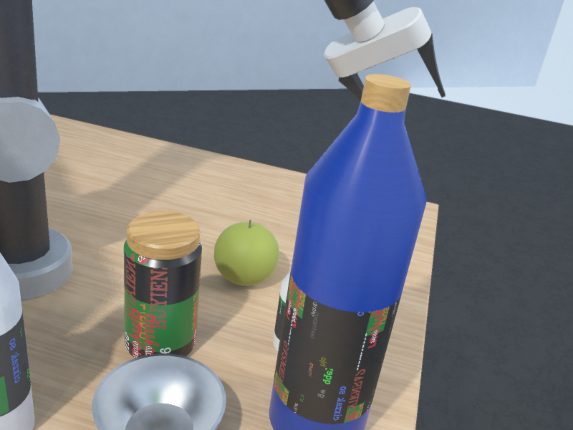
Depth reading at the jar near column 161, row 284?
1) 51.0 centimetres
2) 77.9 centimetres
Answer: 1)
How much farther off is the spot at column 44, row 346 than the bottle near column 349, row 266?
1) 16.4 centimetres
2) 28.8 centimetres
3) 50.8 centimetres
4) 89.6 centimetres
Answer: 1)
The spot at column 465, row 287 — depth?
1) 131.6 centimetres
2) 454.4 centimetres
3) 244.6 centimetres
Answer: 3)
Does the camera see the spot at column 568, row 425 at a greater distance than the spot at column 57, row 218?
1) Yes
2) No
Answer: 1)
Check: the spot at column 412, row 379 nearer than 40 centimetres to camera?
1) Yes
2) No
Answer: 2)
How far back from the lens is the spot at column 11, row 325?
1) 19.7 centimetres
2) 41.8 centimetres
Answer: 2)
